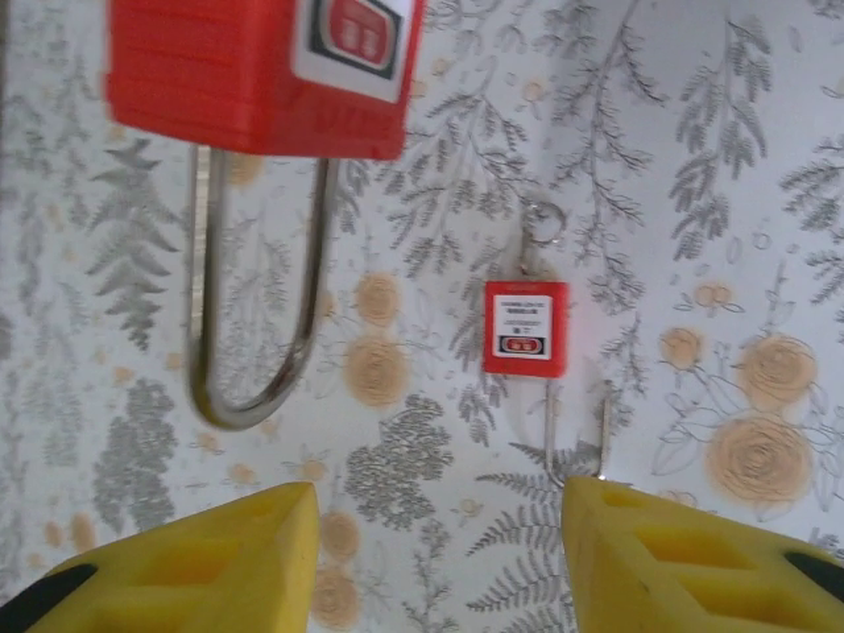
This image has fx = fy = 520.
From the camera's viewpoint, on which side of the small red tag at (525, 322) is the red lockout padlock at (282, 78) not located: left or right?
A: right B: left
A

If I want to set a napkin beside the red lockout padlock on the side away from the small red tag at (525, 322), which side of the red lockout padlock is that in the image, left or right?
A: left B: right
A

If a second camera were placed far out along the first camera's view direction, facing back at it, which object would it see as more distant, the small red tag at (525, 322) or the red lockout padlock?
A: the red lockout padlock B: the small red tag
A

